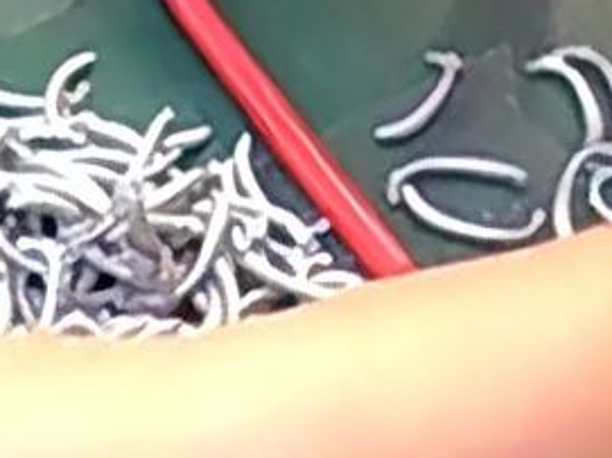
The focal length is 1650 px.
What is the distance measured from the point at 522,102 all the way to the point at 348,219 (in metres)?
0.054

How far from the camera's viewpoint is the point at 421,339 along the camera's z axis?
0.232 meters

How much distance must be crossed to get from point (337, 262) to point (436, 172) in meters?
0.032

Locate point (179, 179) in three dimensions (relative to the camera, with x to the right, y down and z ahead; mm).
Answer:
(-26, -10, 341)

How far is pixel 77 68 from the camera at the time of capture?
0.367m

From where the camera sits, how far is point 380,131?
1.165 ft

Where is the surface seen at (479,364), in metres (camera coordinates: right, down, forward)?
(0.024, 0.019, 0.228)

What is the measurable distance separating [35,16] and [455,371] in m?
0.189

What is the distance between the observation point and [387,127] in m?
0.355

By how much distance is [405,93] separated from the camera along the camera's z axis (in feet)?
1.185

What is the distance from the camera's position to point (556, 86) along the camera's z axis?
0.364 metres

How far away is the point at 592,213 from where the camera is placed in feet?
1.119

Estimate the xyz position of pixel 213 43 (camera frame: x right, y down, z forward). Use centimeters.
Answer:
(-2.1, -4.1, 36.6)

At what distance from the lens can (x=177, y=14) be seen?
37.2 centimetres

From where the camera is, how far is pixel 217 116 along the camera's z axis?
0.359 m
